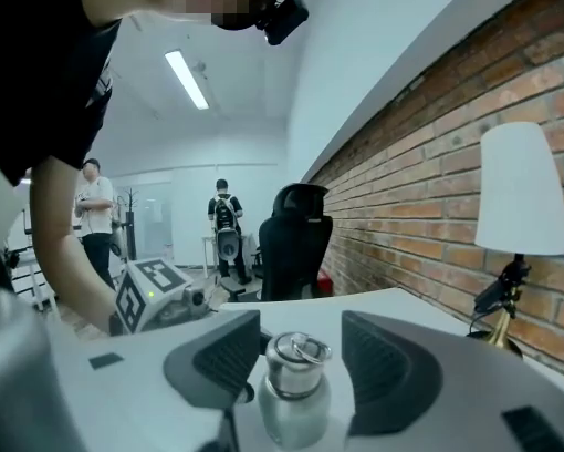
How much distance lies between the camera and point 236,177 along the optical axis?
315.9cm

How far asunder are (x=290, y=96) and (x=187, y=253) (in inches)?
135.13

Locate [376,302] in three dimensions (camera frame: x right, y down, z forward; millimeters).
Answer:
(279, 230, 425)

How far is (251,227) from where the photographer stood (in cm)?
321.0

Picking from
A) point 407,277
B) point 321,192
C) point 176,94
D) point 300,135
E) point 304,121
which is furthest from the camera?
point 176,94

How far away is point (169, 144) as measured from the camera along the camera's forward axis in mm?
3006

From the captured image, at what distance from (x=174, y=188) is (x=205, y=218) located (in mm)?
926

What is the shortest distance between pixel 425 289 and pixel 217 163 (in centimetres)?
352.8

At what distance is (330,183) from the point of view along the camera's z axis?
1251 mm

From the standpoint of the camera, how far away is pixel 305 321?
0.377 metres

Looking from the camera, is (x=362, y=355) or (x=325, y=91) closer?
(x=362, y=355)

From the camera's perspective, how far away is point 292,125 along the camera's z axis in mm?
2183

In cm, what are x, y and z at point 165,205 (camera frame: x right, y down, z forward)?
(-243.3, -42.8, 313.1)

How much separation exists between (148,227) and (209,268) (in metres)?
1.648

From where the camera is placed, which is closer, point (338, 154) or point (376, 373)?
point (376, 373)

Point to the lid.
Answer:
[298, 359]

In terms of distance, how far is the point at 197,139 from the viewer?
3050mm

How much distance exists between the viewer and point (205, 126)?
9.973 feet
